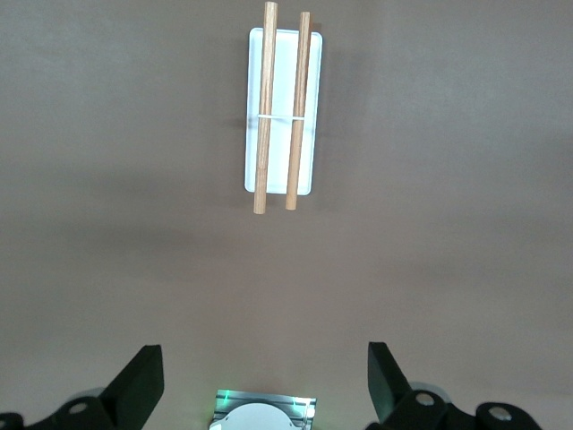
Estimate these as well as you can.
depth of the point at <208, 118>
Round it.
53 cm
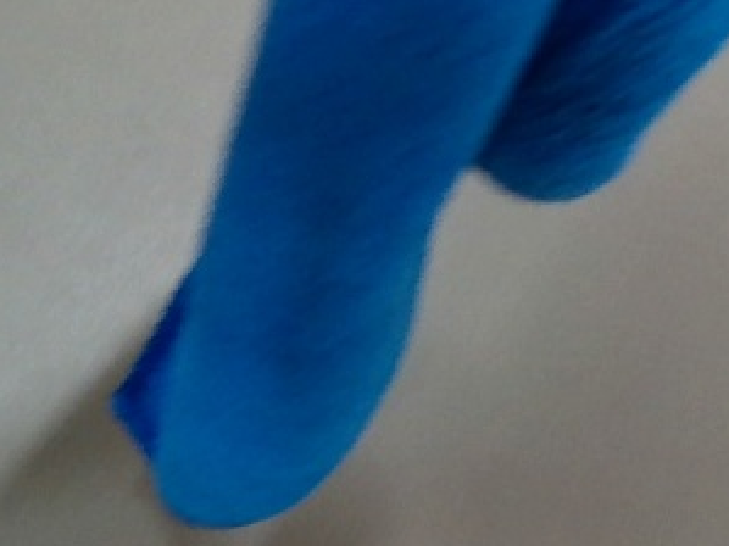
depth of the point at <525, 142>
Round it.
11 cm
